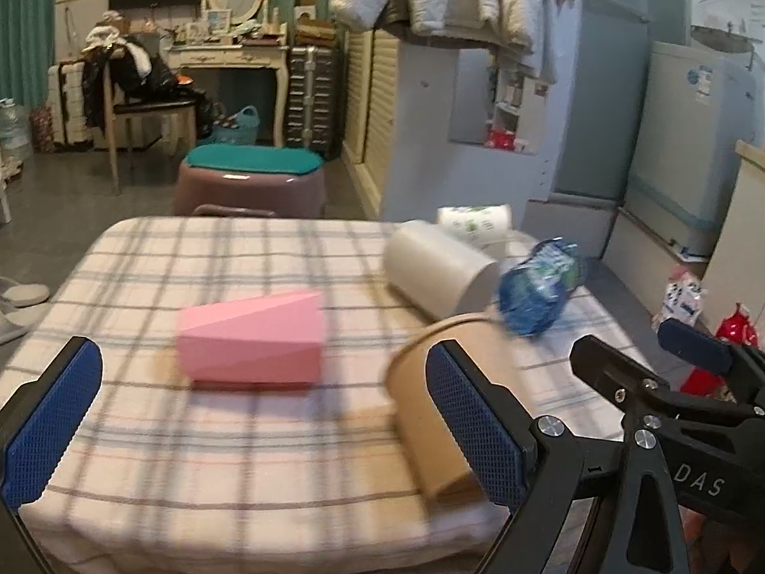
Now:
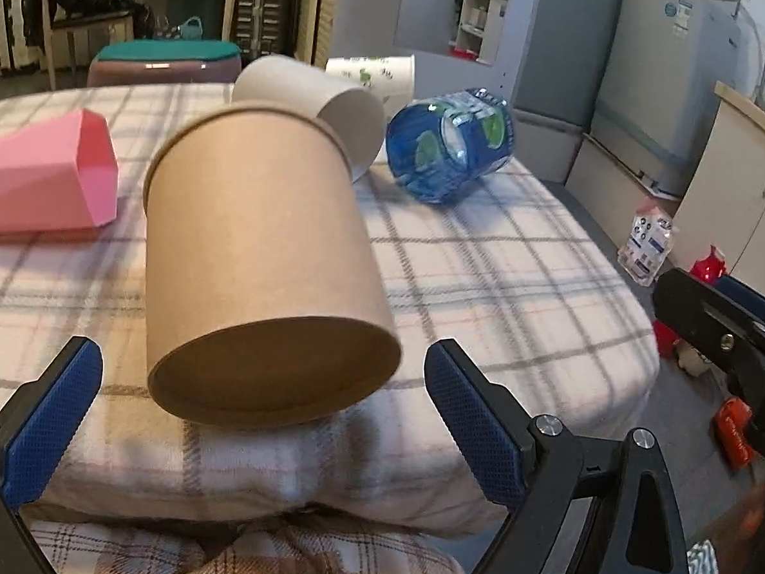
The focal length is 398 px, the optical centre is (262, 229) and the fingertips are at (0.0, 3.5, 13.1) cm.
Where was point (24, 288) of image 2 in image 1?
[270, 431]
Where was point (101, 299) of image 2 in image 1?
[339, 435]
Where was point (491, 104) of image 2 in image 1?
[569, 253]
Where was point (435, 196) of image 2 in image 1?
[528, 329]
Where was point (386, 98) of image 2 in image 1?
[486, 246]
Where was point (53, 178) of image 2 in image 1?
[300, 351]
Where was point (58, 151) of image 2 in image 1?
[306, 332]
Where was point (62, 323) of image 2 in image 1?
[316, 457]
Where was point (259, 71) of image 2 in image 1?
[406, 243]
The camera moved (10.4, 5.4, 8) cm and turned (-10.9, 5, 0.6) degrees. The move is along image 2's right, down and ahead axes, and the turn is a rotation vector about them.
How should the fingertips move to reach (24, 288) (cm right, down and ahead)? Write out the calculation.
Match in image 1: (270, 431)
Lens distortion: too large to triangulate
Estimated depth ≈ 17.2 cm
Right of the camera ≈ -11.9 cm
Down from the camera ≈ 3.0 cm
Offset = (right, down, depth) - fingertips = (-11.9, 3.0, 17.2) - (0.0, 3.5, 13.1) = (-11.9, -0.5, 4.1) cm
Is that point where the fingertips would close? no
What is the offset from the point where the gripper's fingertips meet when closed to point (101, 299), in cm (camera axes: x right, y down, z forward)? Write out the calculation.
Match in image 1: (339, 435)
Lens distortion: too large to triangulate
Estimated depth ≈ 17.2 cm
Right of the camera ≈ -7.5 cm
Down from the camera ≈ 3.2 cm
Offset = (right, down, depth) - fingertips = (-7.5, 3.2, 17.2) - (0.0, 3.5, 13.1) = (-7.5, -0.3, 4.1) cm
Is that point where the fingertips would close? no
